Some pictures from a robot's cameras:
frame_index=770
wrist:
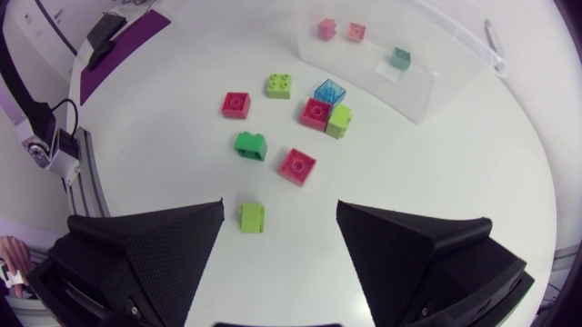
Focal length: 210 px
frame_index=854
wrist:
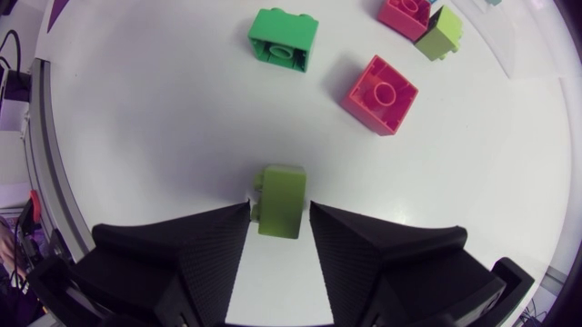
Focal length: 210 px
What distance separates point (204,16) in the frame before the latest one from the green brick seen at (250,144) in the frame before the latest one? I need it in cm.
About 41.0 centimeters
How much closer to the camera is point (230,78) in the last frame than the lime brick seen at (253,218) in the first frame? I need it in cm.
8.2 centimeters
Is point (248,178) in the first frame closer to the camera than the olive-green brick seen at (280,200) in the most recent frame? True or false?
False
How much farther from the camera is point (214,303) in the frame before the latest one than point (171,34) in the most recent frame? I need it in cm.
7.1 centimeters
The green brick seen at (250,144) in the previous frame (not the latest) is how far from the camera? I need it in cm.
About 23.4 centimeters
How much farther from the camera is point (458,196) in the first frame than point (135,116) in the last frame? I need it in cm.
9.1 centimeters
